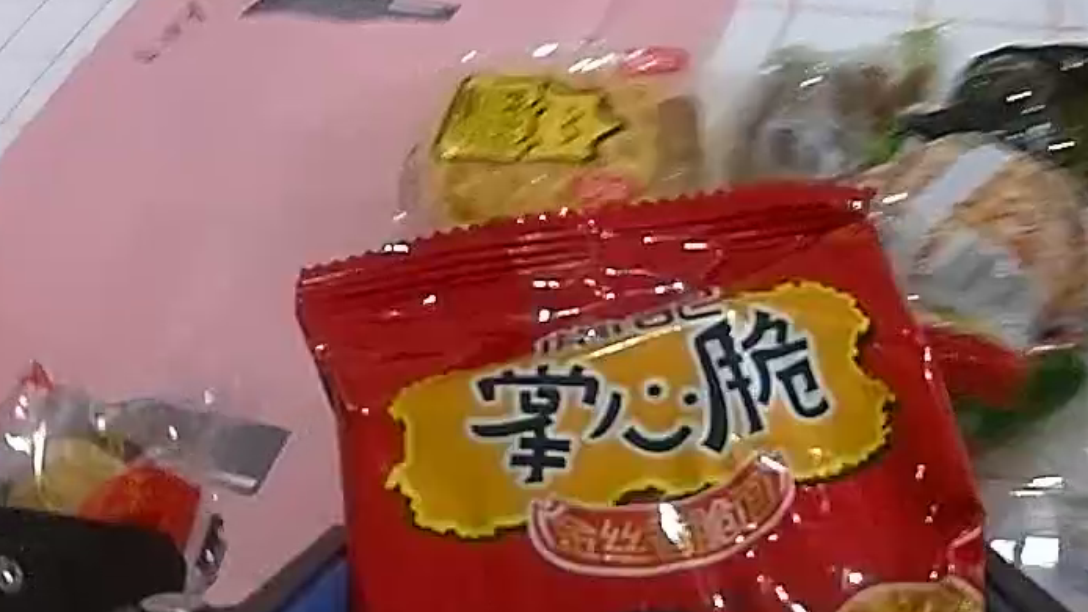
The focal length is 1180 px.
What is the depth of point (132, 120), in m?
0.447
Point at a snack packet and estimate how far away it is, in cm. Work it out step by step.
Pixel: (599, 131)
Edges: (421, 154), (697, 115)
Size in the image = sqrt((697 - 421)^2 + (154 - 115)^2) = 279 px
Real size ≈ 8.4 cm
Depth = focal length * real size / size in the image = 1180 * 8.4 / 279 = 35.5 cm
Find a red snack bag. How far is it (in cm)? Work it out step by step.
Pixel: (660, 491)
Edges: (352, 570), (974, 484)
Size in the image = sqrt((974 - 352)^2 + (570 - 484)^2) = 628 px
Real size ≈ 7.2 cm
Depth = focal length * real size / size in the image = 1180 * 7.2 / 628 = 13.5 cm
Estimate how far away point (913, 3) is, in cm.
42.6
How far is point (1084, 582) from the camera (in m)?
0.265
